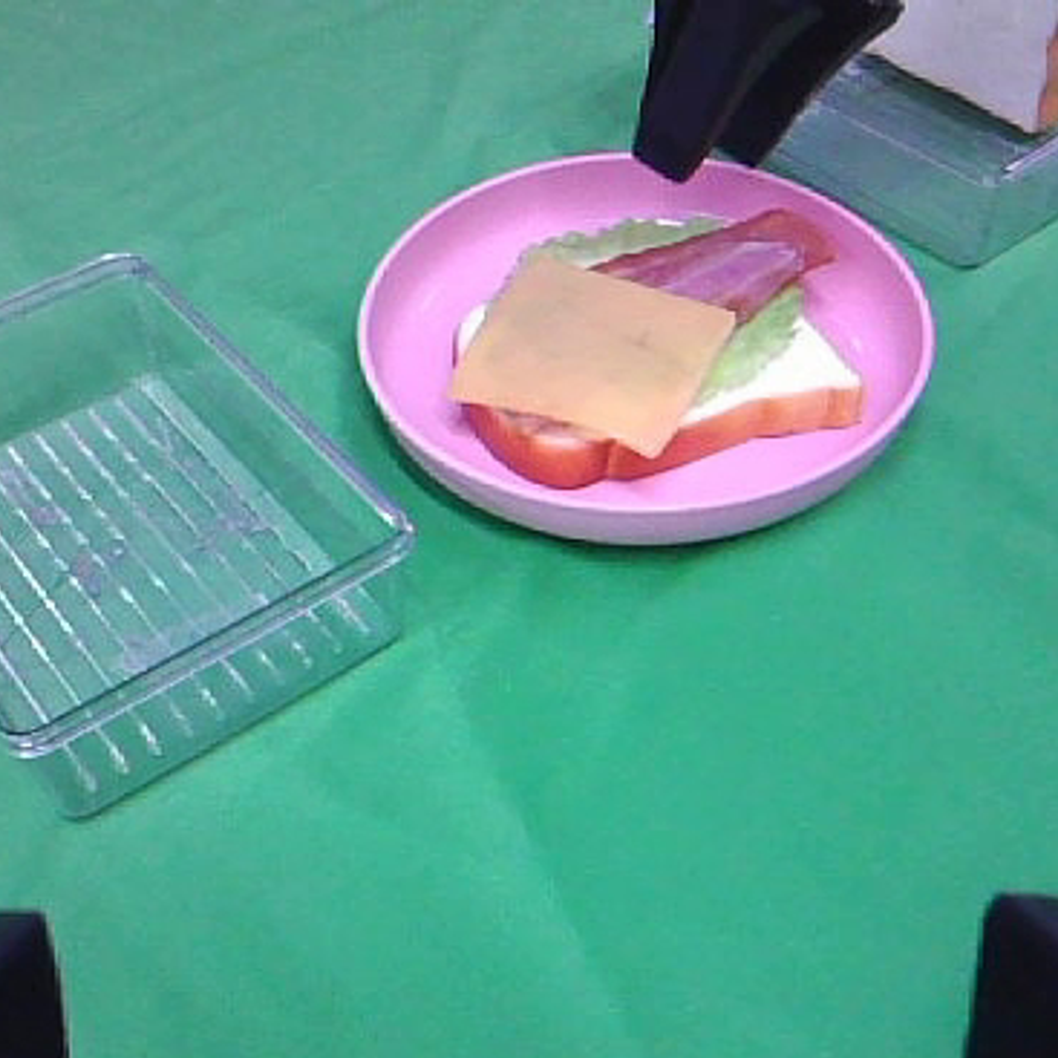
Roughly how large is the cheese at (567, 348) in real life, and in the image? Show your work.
Real span ≈ 8.5 cm
Opposite edges: (484, 323), (699, 388)
Span in pixels = sqrt((699 - 484)^2 + (388 - 323)^2) = 225 px
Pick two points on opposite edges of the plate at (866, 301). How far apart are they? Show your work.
Real span ≈ 20.7 cm
Opposite edges: (358, 348), (932, 348)
Span in pixels = 932 - 358 = 574 px
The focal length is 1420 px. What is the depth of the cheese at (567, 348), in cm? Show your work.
Distance = focal length * real span / span in pixels = 1420 * 8.5 / 225 = 53.6 cm
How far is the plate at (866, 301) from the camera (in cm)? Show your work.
Distance = focal length * real span / span in pixels = 1420 * 20.7 / 574 = 51.2 cm
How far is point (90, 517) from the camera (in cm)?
50.8
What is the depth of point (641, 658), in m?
0.459
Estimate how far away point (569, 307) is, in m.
0.535
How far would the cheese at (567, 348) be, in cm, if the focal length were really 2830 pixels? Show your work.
Distance = focal length * real span / span in pixels = 2830 * 8.5 / 225 = 106.9 cm
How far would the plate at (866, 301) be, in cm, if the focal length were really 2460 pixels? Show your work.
Distance = focal length * real span / span in pixels = 2460 * 20.7 / 574 = 88.7 cm
